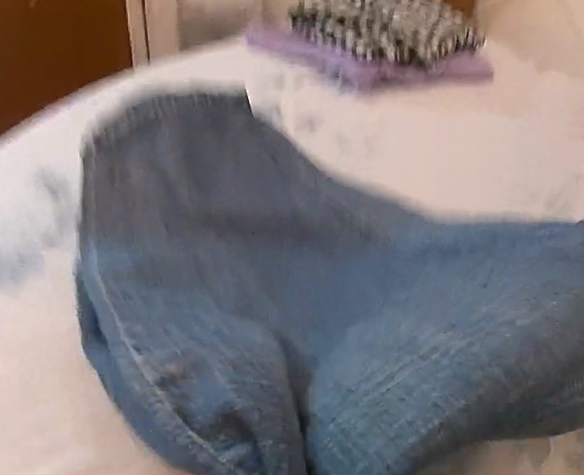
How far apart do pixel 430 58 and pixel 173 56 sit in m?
1.13

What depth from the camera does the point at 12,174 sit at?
18.57 inches

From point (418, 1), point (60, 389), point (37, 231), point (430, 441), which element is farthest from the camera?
point (418, 1)

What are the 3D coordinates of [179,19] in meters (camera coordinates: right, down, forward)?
(-0.343, -0.681, 1.438)

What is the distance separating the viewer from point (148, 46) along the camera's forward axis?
1524 mm

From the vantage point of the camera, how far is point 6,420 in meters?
0.26

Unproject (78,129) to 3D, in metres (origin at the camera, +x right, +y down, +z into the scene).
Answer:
(-0.244, -0.131, 0.539)

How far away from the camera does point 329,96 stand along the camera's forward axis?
0.58m

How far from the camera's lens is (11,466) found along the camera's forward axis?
9.17 inches

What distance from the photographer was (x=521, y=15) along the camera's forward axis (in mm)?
869

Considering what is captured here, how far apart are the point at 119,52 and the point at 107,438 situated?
159.8 centimetres

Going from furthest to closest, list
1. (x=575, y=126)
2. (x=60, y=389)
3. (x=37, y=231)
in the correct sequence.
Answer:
1. (x=575, y=126)
2. (x=37, y=231)
3. (x=60, y=389)

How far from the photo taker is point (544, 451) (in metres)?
0.24

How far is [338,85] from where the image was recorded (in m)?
0.61

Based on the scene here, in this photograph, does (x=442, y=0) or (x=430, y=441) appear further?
(x=442, y=0)

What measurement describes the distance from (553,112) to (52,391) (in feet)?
2.12

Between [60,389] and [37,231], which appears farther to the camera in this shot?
[37,231]

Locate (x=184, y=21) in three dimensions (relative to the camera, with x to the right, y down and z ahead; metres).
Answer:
(-0.326, -0.671, 1.432)

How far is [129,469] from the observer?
0.24 m

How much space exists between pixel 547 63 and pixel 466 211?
0.65 m

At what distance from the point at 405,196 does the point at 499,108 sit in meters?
0.26

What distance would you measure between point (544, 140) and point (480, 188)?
16.3 centimetres

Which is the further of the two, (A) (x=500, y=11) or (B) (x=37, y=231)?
(A) (x=500, y=11)
